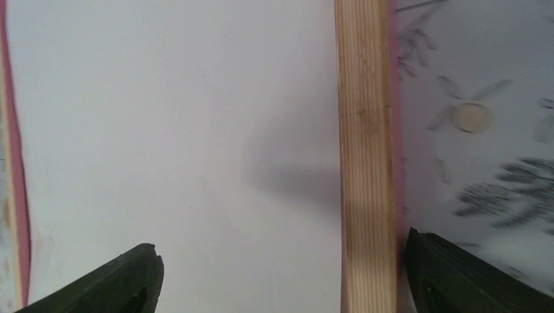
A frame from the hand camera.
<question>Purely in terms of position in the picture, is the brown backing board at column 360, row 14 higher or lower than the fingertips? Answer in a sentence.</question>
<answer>In the picture, the brown backing board at column 360, row 14 appears higher than the fingertips.</answer>
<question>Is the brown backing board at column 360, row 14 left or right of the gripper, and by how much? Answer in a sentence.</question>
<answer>For the fingers to line up with the brown backing board at column 360, row 14, the hand should shift 2.5cm to the right.</answer>
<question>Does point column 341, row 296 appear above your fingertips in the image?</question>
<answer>No.</answer>
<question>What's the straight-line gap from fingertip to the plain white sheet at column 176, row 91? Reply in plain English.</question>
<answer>Distance from the fingertips to the plain white sheet at column 176, row 91: 11.3cm.</answer>
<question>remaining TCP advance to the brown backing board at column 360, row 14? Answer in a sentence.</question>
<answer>Projected onto the approach axis, the distance from the fingertips to the brown backing board at column 360, row 14 comes to 3.6cm.</answer>
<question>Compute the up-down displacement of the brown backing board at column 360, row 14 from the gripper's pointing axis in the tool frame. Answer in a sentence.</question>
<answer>The up/down offset of the brown backing board at column 360, row 14 from the tool axis, in the gripper's frame, is 7.5cm up.</answer>
